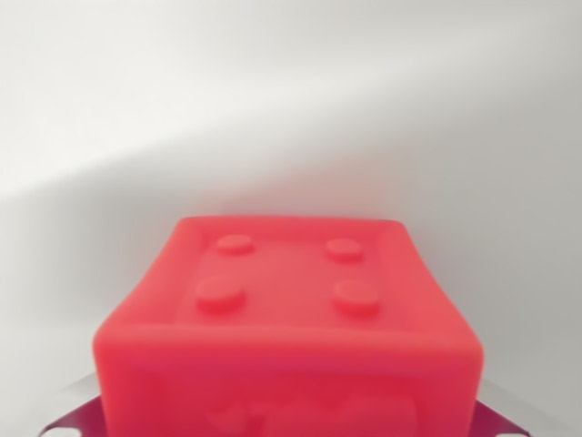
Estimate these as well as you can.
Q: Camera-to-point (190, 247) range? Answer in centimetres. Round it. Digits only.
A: 9
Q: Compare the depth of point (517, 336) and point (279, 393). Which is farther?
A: point (517, 336)
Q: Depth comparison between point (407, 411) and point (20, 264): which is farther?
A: point (20, 264)
